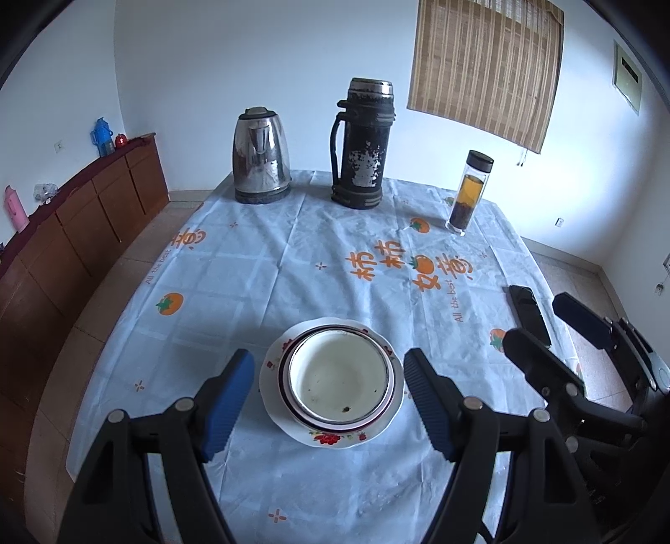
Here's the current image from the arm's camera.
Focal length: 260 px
> Quick one: depth of the counter at x=260, y=268 in cm?
47.6 cm
> What's the z-distance of the floral plate at x=331, y=440 from the camera in cm?
24.9 cm
> Tell me the distance between the point at x=349, y=291 and the counter at x=260, y=268. Answer in cm.
17.4 cm
> what is distance of the point at x=384, y=470 to the camera
Answer in cm.
25.4 cm
